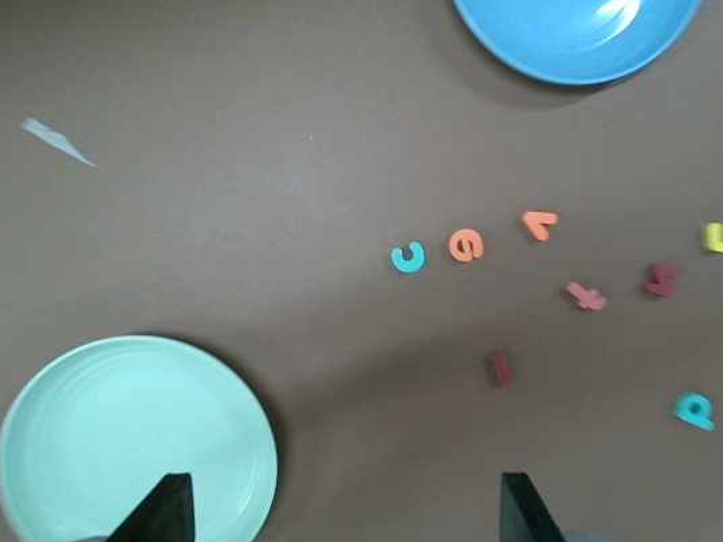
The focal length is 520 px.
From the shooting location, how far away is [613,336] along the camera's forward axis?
413mm

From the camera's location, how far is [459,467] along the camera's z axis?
41.4 centimetres

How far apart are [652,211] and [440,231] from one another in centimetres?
17.3

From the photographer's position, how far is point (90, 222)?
1.277 ft

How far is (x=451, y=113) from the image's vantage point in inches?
15.60

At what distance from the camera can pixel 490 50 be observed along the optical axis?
394 millimetres

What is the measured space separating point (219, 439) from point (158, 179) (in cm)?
20.0

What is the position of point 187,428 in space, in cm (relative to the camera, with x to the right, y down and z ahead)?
(-13.2, 12.0, 39.4)

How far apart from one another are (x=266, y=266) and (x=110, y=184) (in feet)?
0.417

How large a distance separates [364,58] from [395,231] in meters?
0.130

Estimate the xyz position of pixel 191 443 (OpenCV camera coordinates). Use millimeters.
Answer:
(-129, 131, 395)

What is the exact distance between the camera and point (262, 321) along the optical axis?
400 mm

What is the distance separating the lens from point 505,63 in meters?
0.396

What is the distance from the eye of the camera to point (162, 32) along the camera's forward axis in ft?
1.255

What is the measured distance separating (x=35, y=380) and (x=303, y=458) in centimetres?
20.1

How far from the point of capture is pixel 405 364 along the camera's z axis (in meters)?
0.407

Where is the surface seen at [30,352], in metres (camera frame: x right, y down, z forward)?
(-0.248, 0.061, 0.394)

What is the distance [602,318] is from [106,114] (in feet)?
1.345
